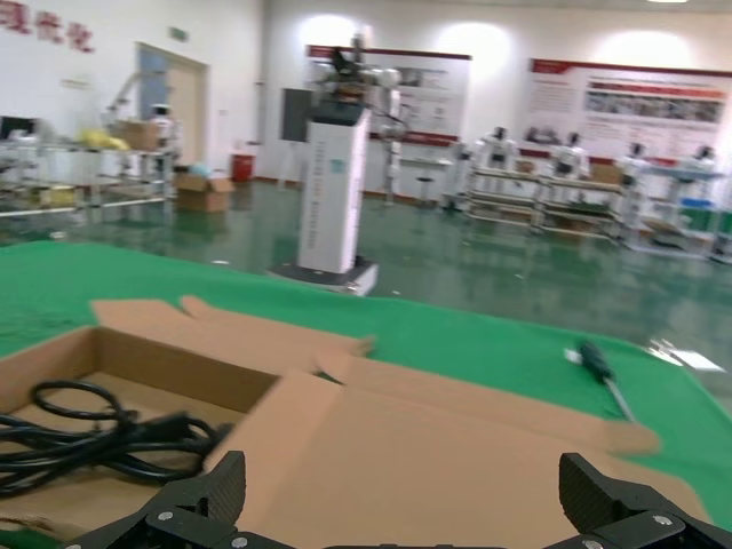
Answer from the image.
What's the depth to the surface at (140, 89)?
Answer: around 5598 millimetres
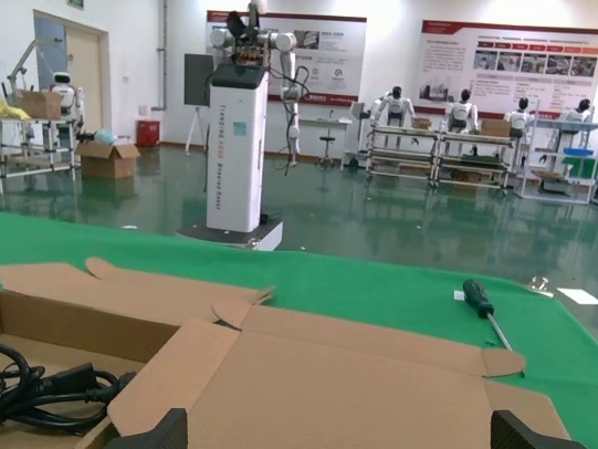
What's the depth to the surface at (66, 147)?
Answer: around 5162 millimetres
